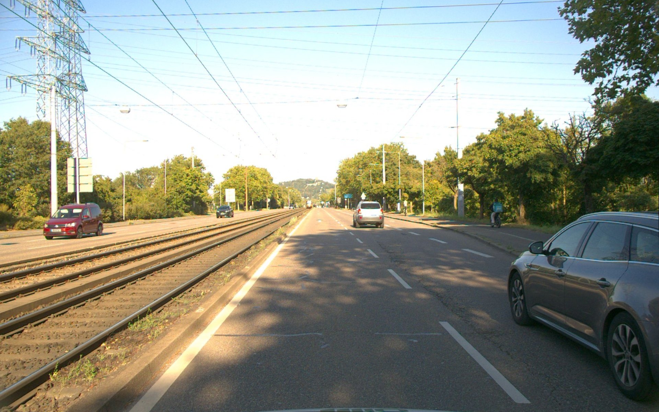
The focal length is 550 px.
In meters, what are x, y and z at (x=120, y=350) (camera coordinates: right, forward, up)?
(-2.49, 6.46, -1.64)

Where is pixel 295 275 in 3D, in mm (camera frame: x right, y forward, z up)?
(-889, 12455, -1549)

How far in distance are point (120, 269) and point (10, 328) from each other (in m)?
7.47

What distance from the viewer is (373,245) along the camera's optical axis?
67.7 ft

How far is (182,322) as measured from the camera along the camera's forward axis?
7.36 metres

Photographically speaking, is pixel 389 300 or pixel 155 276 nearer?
pixel 389 300

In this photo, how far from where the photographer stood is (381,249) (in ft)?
63.0

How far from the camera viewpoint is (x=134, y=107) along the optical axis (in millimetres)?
38006

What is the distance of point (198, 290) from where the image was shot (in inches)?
431

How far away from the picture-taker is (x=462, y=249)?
19.2 m

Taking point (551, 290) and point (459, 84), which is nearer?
point (551, 290)

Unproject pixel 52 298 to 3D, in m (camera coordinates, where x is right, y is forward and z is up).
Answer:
(-4.93, 9.67, -1.59)

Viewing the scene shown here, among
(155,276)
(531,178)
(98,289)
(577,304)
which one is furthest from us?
(531,178)

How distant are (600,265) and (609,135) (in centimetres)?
1699

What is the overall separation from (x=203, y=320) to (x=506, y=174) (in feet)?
89.9

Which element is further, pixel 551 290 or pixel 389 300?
pixel 389 300

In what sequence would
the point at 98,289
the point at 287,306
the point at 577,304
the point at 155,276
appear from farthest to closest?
the point at 155,276 → the point at 98,289 → the point at 287,306 → the point at 577,304

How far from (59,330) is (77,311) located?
1179mm

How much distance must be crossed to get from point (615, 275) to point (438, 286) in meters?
5.94

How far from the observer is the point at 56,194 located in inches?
2126

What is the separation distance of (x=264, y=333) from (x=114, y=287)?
5.25 m

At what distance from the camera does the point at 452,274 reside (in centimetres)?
1247

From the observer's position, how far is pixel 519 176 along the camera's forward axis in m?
30.6
